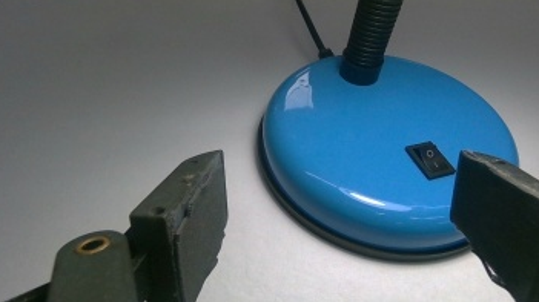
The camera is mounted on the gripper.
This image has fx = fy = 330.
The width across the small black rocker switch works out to 19 mm.
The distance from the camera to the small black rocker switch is 155 mm.
